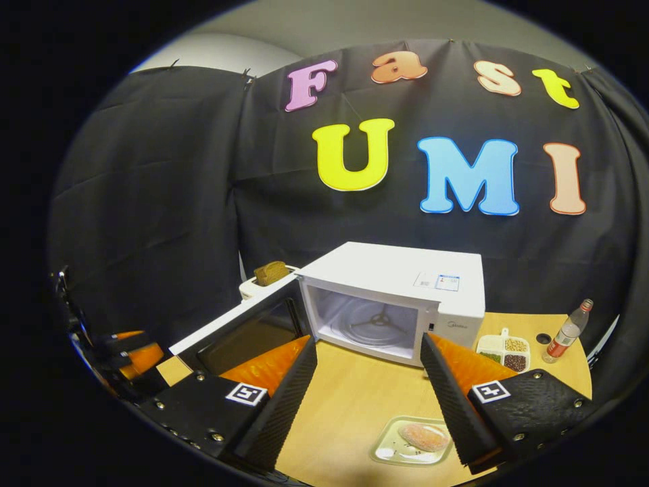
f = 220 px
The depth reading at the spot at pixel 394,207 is 71 cm.
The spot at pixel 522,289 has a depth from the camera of 52 cm.
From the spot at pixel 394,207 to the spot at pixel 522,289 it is 60 cm.
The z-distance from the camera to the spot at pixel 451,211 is 62 cm.
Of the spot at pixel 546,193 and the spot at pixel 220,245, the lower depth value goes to the spot at pixel 546,193.
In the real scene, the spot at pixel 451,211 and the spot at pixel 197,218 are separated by 109 cm, point to point.
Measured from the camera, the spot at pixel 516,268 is 53 cm away.
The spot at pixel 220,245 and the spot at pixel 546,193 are 136 cm apart.
